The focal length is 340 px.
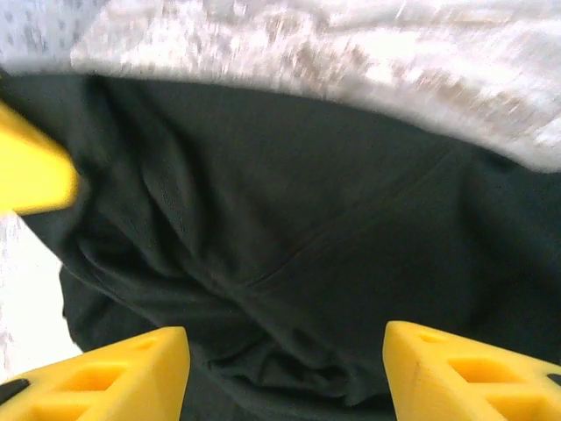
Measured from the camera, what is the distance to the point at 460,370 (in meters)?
0.07

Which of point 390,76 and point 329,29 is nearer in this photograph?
point 390,76

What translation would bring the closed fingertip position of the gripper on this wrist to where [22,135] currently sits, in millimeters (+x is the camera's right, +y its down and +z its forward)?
(-77, -57, 5)

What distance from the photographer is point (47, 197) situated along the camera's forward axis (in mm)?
105

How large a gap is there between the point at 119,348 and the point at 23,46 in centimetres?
76.8

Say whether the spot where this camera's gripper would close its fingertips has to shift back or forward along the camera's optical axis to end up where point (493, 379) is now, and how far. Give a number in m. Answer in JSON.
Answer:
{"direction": "back", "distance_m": 0.024}

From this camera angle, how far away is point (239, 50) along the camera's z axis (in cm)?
45.6

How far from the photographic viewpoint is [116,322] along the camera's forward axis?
0.996 ft

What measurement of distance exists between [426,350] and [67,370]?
0.245ft

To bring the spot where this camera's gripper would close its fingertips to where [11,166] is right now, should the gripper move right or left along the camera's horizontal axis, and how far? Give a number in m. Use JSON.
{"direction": "left", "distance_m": 0.078}

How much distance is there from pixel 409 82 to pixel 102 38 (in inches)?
21.62

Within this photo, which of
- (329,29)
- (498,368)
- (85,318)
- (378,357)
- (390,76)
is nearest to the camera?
(498,368)

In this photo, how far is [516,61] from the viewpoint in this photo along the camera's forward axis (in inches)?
12.28

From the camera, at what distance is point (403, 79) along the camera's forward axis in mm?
348

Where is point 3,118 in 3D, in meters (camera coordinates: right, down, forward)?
(-0.081, -0.027, 0.098)

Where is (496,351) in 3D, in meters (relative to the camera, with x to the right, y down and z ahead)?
(0.045, 0.030, 0.072)

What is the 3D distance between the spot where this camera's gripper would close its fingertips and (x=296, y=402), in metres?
0.11

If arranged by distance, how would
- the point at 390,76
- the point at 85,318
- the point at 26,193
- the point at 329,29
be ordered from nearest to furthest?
the point at 26,193
the point at 85,318
the point at 390,76
the point at 329,29

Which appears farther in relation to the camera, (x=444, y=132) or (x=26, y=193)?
(x=444, y=132)

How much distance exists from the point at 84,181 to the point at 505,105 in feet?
1.09

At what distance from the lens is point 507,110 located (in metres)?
0.30

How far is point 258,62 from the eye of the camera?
43.4 centimetres

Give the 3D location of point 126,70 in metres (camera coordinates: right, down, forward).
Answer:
(-0.244, -0.221, 0.534)

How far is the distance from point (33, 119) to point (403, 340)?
0.416 feet

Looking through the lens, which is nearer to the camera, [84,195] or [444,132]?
[84,195]

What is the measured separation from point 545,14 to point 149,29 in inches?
21.16

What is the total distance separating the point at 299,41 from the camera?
423mm
